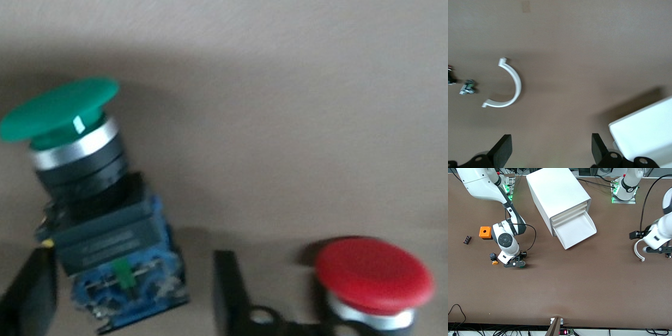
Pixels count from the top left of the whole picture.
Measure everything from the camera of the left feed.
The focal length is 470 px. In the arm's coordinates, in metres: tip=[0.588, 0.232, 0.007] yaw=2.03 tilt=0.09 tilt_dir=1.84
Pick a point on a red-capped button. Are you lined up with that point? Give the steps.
Red-capped button: pixel (373, 280)
Going straight down, the gripper lands at: (137, 275)
Offset right in the image ≈ 0.084 m
Offset up in the image ≈ -0.004 m
Image right, in the arm's axes = (cos(yaw), sin(yaw)) = (cos(2.03), sin(2.03)) = (-0.443, 0.896)
Image up, in the arm's axes = (-sin(yaw), cos(yaw)) = (-0.896, -0.443)
Move = offset right × image right + offset up × image up = 0.084 × (-0.443, 0.896) + (-0.004) × (-0.896, -0.443) = (-0.034, 0.077) m
Goal = tip + move = (0.588, 0.232) + (-0.034, 0.077) = (0.554, 0.309) m
Length of the move = √((-0.034)² + 0.077²) = 0.084 m
Lined up (within 0.02 m)? 0.084 ≥ 0.02, so no
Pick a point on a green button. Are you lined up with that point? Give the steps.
Green button: pixel (76, 177)
Going straight down, the gripper lands at: (137, 275)
Offset right in the image ≈ -0.019 m
Offset up in the image ≈ 0.039 m
Image right, in the arm's axes = (cos(yaw), sin(yaw)) = (cos(2.03), sin(2.03)) = (-0.443, 0.896)
Image up, in the arm's axes = (-sin(yaw), cos(yaw)) = (-0.896, -0.443)
Move = offset right × image right + offset up × image up = -0.019 × (-0.443, 0.896) + 0.039 × (-0.896, -0.443) = (-0.027, -0.034) m
Goal = tip + move = (0.588, 0.232) + (-0.027, -0.034) = (0.561, 0.198) m
Length of the move = √((-0.027)² + (-0.034)²) = 0.043 m
Lined up (within 0.02 m)? 0.043 ≥ 0.02, so no
